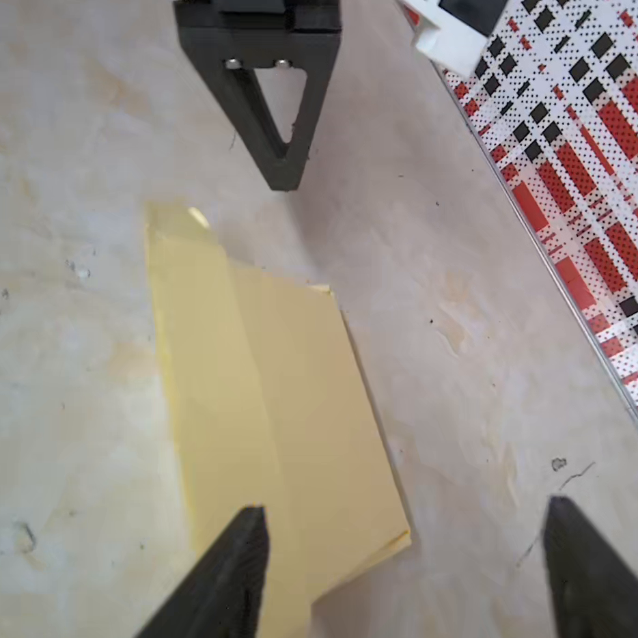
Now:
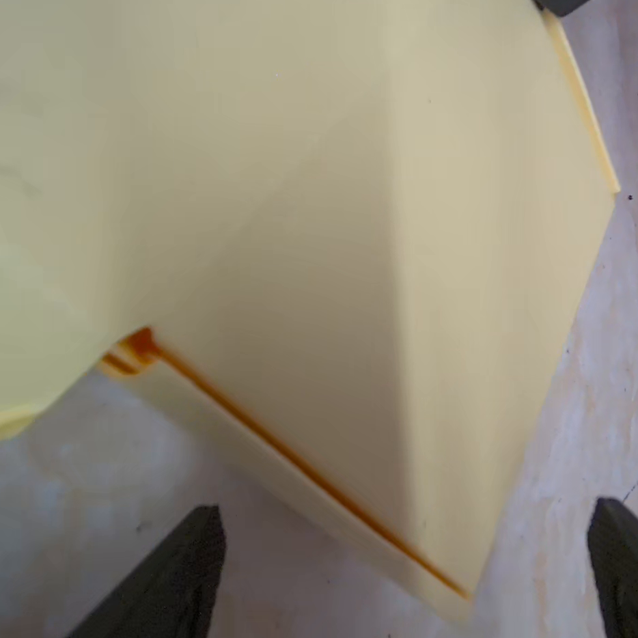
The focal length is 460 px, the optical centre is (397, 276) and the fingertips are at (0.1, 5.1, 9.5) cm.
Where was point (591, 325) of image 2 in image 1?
[421, 423]
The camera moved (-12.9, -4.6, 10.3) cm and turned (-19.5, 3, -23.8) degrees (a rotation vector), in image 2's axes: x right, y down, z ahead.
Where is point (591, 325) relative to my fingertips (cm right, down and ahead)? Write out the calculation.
Match in image 1: (421, 423)
Lens distortion: small
Without the rotation = (421, 423) rotated by (19.5, -3, 23.8) degrees = (370, 258)
Shift in x = 370 - 591 = -221 px
Pixels from centre = 370 - 397 = -27 px
Depth = (focal length · move right - pixels from centre · move ahead) / shift = (460 · (-12.9) - (-27) · 10.3) / (-221) = (-5934 - (-278.1)) / (-221) = -5655.9 / (-221) = 25.6 cm
Right of the camera = (x - centre x) · depth / focal length = (591 - 397) · 25.6 / 460 = 10.8 cm
Down from the camera = (y - centre y) · depth / focal length = (325 - 276) · 25.6 / 460 = 2.7 cm
Offset = (right, down, depth) - fingertips = (10.8, 2.7, 25.6) - (0.1, 5.1, 9.5) = (10.7, -2.4, 16.1) cm
Would closing now pinch that exact spot? no
